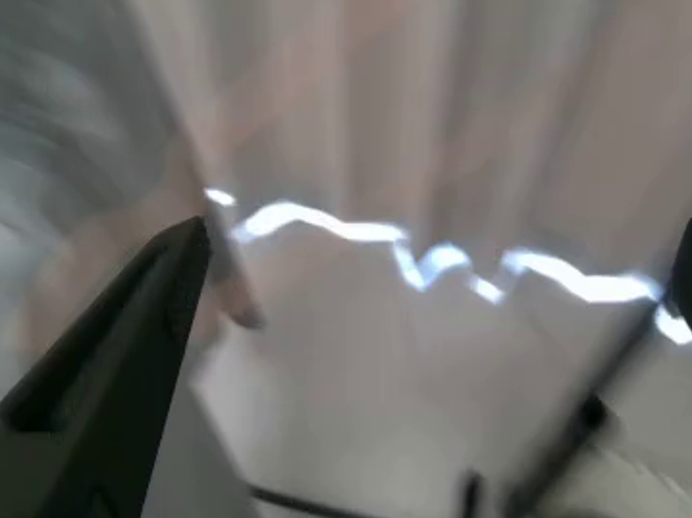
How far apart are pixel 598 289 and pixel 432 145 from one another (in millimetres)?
542

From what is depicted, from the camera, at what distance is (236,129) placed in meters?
1.33

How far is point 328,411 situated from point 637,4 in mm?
870

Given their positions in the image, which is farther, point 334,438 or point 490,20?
point 334,438

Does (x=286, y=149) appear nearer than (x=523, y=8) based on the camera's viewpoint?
No

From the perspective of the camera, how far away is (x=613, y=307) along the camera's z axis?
4.365ft

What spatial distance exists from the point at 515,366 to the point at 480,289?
0.20m

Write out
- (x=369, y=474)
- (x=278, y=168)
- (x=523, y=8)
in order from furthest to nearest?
(x=278, y=168), (x=369, y=474), (x=523, y=8)

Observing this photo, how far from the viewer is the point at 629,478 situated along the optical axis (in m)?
0.70

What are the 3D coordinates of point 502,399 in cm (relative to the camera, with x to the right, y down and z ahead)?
(30.8, 27.9, 122.0)

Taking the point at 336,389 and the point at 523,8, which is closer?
the point at 523,8

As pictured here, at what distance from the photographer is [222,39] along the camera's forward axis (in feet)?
3.77

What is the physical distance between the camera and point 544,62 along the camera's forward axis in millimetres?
945

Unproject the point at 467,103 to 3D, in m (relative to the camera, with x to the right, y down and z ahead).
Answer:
(0.204, -0.265, 1.042)

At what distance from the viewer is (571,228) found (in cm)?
127.6

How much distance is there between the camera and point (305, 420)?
119.4cm

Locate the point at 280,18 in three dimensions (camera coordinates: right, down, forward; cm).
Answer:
(-11.4, -41.7, 108.2)

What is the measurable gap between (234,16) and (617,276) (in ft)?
3.13

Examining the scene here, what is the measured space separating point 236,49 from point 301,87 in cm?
13.6

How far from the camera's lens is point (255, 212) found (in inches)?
57.73

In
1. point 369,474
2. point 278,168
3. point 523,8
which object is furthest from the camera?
point 278,168

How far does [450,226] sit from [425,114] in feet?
0.91

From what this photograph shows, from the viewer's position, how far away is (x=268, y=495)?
1.11 meters
